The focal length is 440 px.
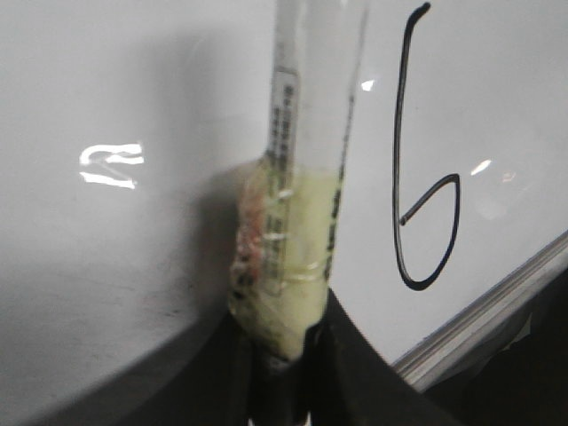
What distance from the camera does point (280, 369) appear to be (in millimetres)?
89

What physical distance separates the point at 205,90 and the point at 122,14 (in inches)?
0.82

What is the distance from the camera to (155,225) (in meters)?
0.09

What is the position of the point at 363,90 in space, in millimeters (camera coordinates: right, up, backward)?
(21, 29, -119)

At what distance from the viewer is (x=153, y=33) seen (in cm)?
8.2

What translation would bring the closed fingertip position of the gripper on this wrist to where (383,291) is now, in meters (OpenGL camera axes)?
(0.036, -0.001, -0.040)

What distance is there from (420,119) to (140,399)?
0.11 metres

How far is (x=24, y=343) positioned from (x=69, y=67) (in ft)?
0.17

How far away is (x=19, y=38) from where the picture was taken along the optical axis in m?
0.07

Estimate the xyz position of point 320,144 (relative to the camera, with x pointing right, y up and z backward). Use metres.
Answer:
(0.006, 0.009, -0.075)

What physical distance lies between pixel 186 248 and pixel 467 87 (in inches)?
4.42

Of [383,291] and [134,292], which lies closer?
[134,292]

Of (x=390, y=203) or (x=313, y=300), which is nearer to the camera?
(x=313, y=300)

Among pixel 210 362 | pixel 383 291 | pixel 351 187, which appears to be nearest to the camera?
pixel 210 362

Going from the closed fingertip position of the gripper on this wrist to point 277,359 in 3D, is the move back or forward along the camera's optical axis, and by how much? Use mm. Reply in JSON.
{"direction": "back", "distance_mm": 28}

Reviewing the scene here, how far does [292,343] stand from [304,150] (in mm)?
39

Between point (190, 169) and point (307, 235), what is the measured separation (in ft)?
0.10

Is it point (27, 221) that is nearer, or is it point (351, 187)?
point (27, 221)

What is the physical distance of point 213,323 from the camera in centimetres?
11.0

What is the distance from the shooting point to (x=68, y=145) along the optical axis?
0.08 meters

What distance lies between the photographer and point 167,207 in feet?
0.31

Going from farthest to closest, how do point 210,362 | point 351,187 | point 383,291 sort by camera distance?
point 383,291 > point 351,187 > point 210,362

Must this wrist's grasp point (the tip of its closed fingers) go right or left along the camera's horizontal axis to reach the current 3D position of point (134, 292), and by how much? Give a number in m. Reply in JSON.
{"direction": "left", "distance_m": 0.032}

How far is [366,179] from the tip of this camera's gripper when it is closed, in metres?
0.05

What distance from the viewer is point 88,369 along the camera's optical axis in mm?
94

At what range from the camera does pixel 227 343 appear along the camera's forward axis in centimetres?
8.4

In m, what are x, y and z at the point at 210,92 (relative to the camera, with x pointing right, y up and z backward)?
(-0.016, 0.022, -0.092)
